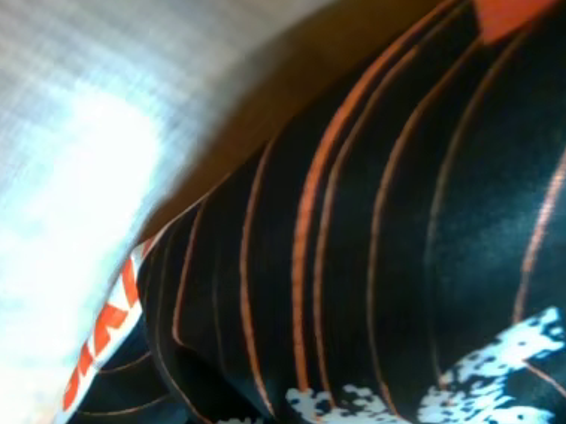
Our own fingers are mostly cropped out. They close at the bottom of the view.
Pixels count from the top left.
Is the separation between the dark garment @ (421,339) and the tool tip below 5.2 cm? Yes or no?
Yes

